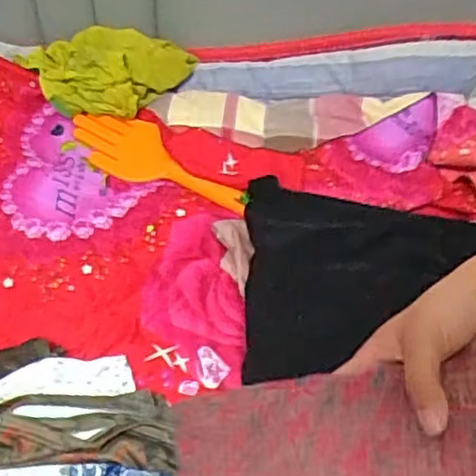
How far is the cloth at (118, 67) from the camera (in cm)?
93.0
